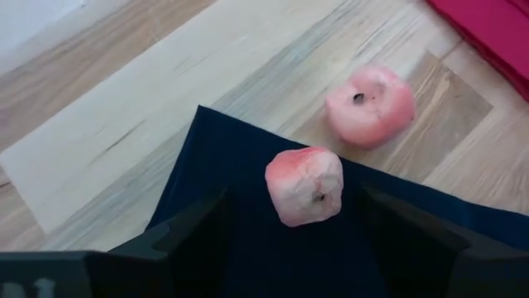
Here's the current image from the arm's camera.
Question: If the end effector should aim straight at the pink peach, what in-plane move is needed in millimeters? Return JSON. Positive means right and up.
Answer: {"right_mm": 3, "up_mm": 15}

Question: Estimate the distance between the camera and the pink peach. [millimeters] Return JSON.
Answer: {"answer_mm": 88}

